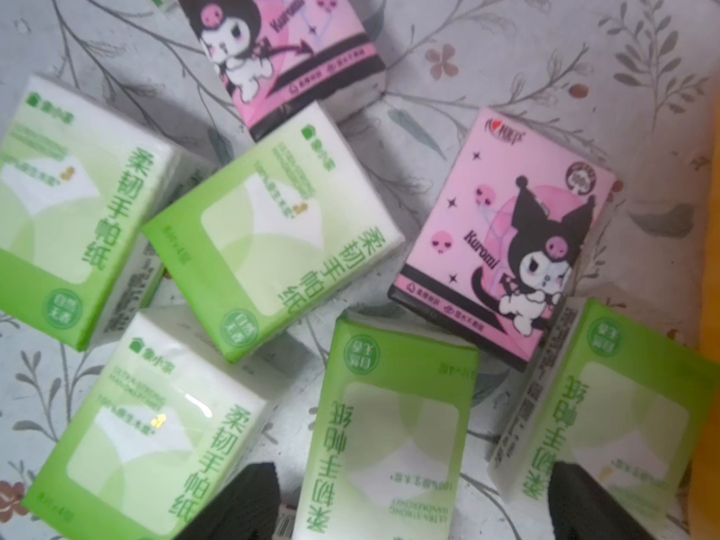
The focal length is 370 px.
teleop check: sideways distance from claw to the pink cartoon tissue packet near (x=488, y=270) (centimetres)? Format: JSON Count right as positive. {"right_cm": 2.5}
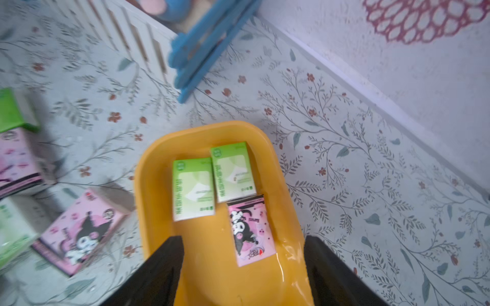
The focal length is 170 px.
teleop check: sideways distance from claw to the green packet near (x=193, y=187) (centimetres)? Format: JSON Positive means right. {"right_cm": -6.7}
